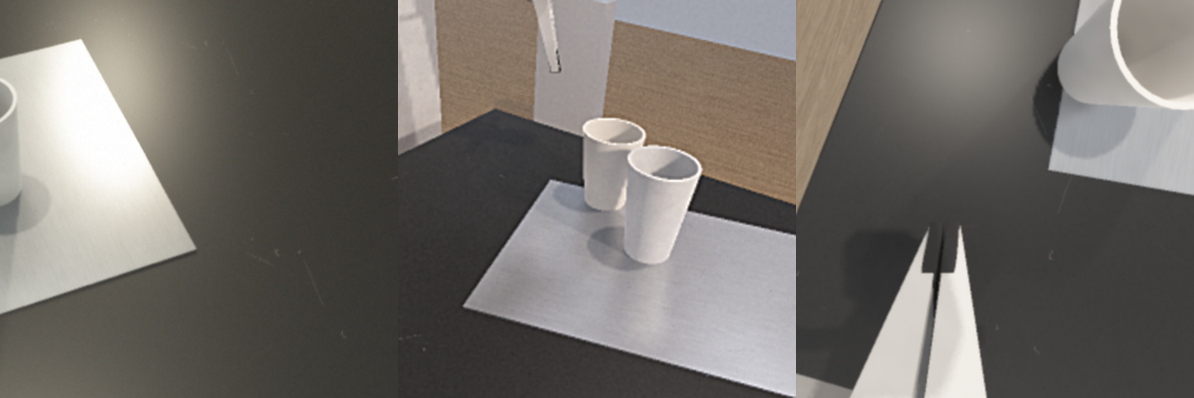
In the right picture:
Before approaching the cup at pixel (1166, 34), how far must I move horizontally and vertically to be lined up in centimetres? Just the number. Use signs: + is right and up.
(+13.1, +7.2)
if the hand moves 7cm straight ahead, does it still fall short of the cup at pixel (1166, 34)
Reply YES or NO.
YES
